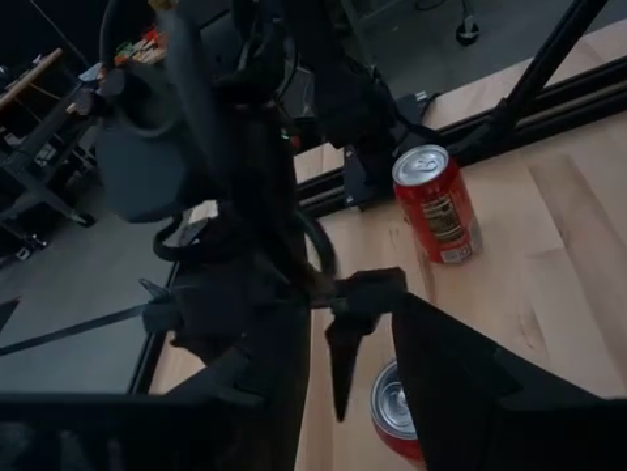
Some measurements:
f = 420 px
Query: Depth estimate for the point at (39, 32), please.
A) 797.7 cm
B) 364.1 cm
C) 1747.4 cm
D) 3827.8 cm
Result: B
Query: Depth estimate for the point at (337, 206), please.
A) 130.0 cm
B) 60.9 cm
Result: B
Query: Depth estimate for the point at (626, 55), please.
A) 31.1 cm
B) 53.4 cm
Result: B
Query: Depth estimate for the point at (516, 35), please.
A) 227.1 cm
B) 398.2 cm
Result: A
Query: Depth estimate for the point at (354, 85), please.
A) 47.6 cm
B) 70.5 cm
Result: A
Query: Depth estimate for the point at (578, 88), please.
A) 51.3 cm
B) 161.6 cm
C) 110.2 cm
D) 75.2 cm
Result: A
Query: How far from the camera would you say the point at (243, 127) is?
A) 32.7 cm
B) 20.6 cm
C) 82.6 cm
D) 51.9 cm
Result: B
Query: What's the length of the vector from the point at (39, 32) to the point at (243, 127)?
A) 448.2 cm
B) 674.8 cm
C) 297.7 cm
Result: A
